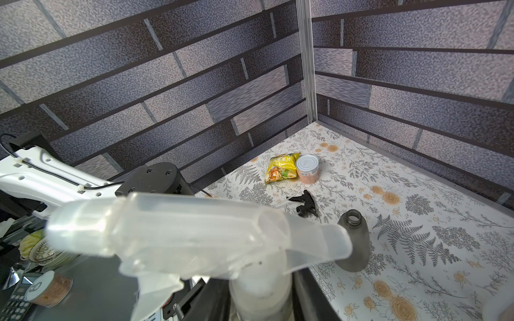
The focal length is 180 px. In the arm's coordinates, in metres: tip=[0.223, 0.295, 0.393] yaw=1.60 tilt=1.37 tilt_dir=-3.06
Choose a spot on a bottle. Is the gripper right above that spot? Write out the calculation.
Bottle: at (352, 221)
Spot straight below the gripper: (260, 264)
Gap right in the image ≈ 0.118 m
Gap up in the image ≈ 0.155 m
Image right, in the arm's axes = (cos(yaw), sin(yaw)) = (cos(1.60), sin(1.60)) = (-0.029, 1.000)
Image up, in the arm's axes = (-sin(yaw), cos(yaw)) = (-1.000, -0.029)
Move = gap right × image right + gap up × image up = 0.118 × (-0.029, 1.000) + 0.155 × (-1.000, -0.029) = (-0.158, 0.114) m
New position = tip + move = (0.223, 0.295) + (-0.158, 0.114) = (0.065, 0.409) m
Length of the move = √((-0.158)² + 0.114²) = 0.195 m
Lined up (within 0.02 m)? 0.195 ≥ 0.02, so no
